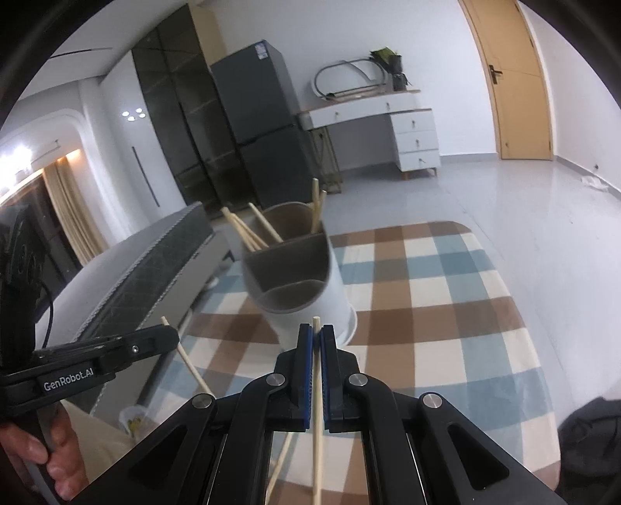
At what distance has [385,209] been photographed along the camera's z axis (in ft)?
4.671

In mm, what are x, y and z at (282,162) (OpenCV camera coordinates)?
(-262, -827, 1694)

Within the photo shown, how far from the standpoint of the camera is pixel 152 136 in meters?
1.666

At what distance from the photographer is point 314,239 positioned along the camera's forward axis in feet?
0.894

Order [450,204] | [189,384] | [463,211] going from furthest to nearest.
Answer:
[450,204] > [463,211] > [189,384]

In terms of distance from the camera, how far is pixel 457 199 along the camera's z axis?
4.285 ft

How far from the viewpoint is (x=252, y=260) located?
0.943 feet

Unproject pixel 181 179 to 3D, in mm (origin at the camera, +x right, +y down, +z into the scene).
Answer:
(-1314, -878, 1940)

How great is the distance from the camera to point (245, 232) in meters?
0.289

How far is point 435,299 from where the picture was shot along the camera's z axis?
0.328 meters

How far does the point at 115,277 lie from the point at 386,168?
226.5 cm

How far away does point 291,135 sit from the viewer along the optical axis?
1.555 metres

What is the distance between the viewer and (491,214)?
1.058 meters

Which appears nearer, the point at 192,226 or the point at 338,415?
the point at 338,415

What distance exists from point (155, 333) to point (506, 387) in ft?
1.132

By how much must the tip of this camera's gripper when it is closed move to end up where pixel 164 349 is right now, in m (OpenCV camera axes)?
(-0.109, 0.020, 0.009)

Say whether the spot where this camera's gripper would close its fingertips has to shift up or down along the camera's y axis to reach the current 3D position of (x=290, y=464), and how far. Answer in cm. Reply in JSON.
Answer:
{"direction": "down", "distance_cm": 17.6}

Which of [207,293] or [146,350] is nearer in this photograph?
[146,350]

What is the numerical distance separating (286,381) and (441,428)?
51 mm

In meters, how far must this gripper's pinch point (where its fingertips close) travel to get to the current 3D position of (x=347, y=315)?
0.182

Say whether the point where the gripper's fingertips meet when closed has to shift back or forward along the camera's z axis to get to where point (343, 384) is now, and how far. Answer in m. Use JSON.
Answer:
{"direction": "back", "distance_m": 0.057}

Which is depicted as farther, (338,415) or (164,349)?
(164,349)

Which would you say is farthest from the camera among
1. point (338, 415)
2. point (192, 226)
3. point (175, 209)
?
point (175, 209)

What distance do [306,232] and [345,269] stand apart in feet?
0.591

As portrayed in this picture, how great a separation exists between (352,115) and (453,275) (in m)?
1.570

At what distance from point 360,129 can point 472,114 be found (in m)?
1.178

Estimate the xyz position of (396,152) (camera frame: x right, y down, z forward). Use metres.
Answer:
(0.646, -0.962, 1.708)
